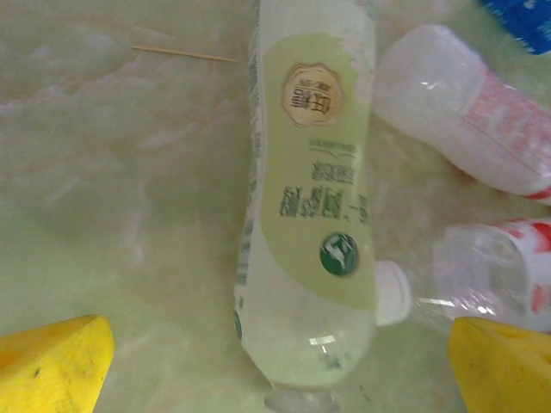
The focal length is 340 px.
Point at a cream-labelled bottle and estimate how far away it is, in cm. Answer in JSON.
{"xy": [305, 313], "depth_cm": 12.7}
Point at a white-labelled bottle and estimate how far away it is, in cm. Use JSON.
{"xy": [436, 92], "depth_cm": 17.3}
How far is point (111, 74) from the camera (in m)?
0.17
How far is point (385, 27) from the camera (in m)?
0.24
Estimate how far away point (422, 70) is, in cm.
16.9
